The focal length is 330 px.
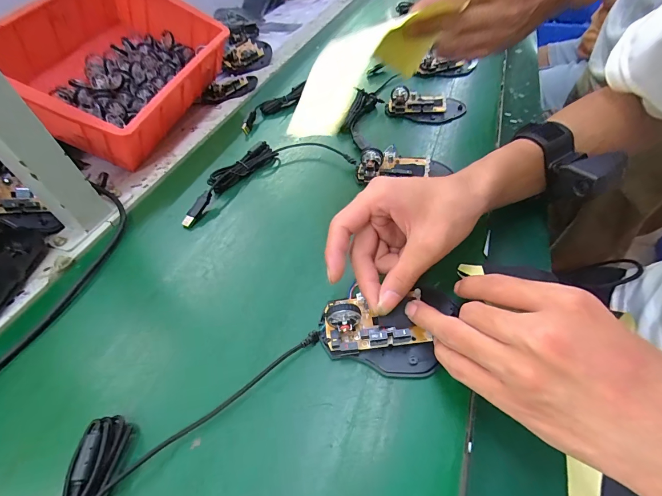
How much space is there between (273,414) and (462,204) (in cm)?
20.2

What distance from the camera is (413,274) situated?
24.4 centimetres

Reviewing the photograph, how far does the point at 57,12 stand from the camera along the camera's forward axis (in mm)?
447

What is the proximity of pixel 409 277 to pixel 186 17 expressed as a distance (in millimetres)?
584

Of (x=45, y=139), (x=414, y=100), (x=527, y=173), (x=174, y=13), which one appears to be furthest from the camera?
(x=174, y=13)

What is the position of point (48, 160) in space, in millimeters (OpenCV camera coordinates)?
(-275, -86, 326)

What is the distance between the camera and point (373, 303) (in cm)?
25.3

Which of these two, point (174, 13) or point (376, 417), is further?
point (174, 13)

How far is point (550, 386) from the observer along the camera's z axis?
16.3 centimetres

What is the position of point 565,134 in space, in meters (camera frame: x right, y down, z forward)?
(0.206, -0.100, 0.293)

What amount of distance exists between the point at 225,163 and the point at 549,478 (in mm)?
450

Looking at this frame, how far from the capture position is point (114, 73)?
486 mm

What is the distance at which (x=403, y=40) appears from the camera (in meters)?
0.35

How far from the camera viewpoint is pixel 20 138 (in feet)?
0.99

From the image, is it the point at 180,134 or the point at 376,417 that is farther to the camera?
the point at 180,134

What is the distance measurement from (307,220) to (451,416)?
10.65 inches

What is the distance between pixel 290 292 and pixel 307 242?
0.07 meters

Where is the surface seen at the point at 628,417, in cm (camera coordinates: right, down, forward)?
(13.6, 7.7, 15.2)

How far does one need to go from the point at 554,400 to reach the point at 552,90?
997 mm

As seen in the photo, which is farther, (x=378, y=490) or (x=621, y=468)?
(x=378, y=490)

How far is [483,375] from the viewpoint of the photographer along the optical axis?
0.625ft

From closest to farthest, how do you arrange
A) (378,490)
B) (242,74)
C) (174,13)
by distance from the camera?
(378,490), (174,13), (242,74)

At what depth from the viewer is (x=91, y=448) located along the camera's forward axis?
210 mm
